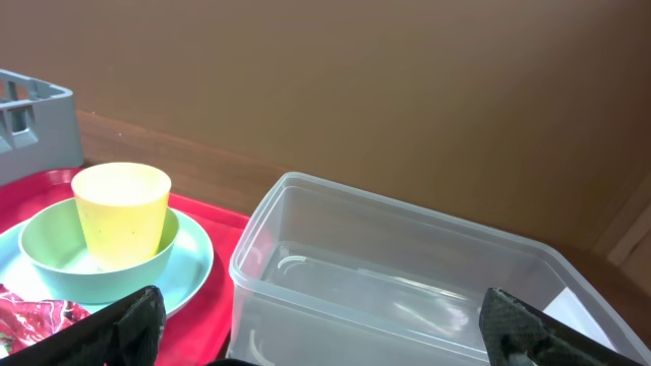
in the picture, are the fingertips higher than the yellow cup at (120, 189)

No

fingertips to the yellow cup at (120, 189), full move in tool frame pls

0.173 meters to the left, 0.050 meters down, 0.178 meters forward

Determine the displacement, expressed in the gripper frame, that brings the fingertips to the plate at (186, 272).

0.133 meters to the left, 0.142 meters down, 0.182 meters forward

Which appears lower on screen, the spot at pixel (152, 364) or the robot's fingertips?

The spot at pixel (152, 364)

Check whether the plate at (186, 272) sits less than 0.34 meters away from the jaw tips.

Yes

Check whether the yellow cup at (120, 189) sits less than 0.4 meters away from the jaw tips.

Yes

